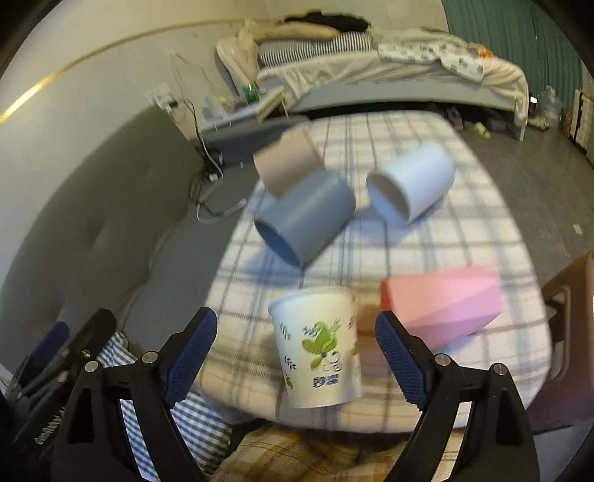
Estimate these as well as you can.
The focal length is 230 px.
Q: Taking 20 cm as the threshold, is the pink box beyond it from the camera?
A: No
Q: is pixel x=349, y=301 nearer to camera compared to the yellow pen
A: Can't see any yellow pen
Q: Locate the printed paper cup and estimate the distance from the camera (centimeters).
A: x=317, y=347, 13.7 cm
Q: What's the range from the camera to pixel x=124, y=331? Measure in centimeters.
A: Approx. 54.4 cm
